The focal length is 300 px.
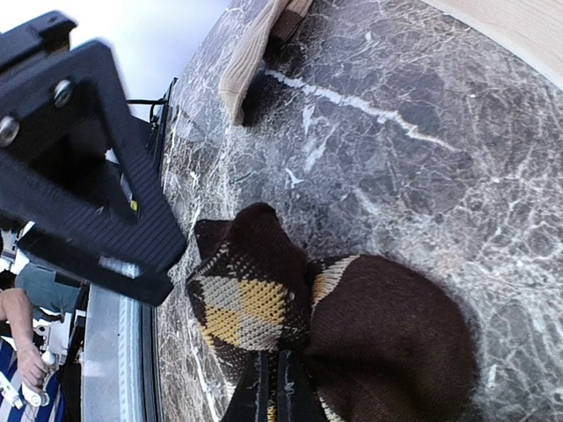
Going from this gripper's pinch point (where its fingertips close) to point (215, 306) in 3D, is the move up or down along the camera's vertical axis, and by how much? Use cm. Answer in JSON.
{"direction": "up", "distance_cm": 2.1}

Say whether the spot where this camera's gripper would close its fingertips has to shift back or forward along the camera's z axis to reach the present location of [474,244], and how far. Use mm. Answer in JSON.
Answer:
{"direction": "back", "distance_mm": 21}

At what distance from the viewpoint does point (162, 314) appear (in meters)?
0.230

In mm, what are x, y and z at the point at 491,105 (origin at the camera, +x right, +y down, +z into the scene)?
(72, -35, 77)

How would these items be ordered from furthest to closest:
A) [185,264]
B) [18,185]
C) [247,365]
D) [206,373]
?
1. [185,264]
2. [206,373]
3. [247,365]
4. [18,185]

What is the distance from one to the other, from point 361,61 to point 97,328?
55.6cm

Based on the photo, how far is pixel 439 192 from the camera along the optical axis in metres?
0.087

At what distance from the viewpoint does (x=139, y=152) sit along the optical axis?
0.284ft

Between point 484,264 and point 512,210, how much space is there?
1.7 cm

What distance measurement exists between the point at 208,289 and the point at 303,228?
55 millimetres

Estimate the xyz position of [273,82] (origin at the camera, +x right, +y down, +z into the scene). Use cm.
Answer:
(0.0, -9.3, 20.2)

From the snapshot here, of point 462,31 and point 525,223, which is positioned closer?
point 525,223

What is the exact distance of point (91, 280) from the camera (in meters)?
0.111

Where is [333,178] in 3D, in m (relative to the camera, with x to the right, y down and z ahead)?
(0.026, -0.015, 0.127)

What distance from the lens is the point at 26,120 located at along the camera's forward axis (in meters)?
0.065

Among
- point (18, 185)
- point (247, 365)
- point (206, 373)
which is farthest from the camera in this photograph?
point (206, 373)

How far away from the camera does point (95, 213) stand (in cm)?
7.4

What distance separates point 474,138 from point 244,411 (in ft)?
0.337

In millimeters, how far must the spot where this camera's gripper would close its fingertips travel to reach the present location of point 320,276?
34

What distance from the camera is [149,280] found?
0.121m

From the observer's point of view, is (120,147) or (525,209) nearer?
(525,209)

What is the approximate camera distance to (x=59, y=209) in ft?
0.222

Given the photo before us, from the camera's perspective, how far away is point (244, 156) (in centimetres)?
19.8

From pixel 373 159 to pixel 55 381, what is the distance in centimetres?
98.8

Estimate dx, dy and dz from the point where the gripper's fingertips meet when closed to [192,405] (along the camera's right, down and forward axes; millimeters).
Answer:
(-51, 68, 63)

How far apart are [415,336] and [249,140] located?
0.164m

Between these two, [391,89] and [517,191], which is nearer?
[517,191]
